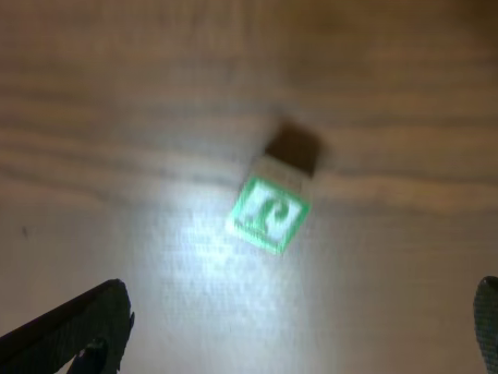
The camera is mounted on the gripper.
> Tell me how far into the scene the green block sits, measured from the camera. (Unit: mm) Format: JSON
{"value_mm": 155}
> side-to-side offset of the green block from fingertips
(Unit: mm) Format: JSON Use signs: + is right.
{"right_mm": -12}
